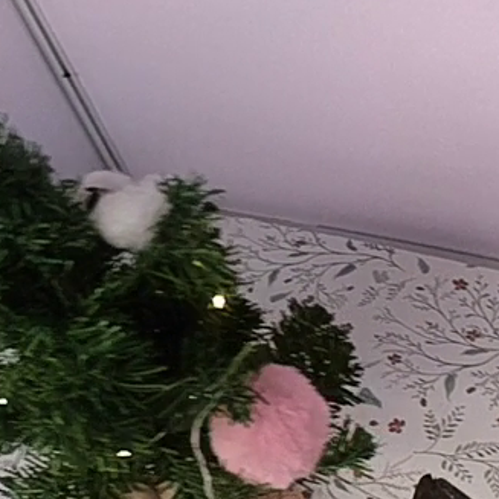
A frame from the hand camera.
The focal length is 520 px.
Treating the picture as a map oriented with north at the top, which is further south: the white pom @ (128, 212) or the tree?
the tree
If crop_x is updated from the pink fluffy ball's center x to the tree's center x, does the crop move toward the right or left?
left
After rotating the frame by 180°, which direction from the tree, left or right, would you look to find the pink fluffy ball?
left
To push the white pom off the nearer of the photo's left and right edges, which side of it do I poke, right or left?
right
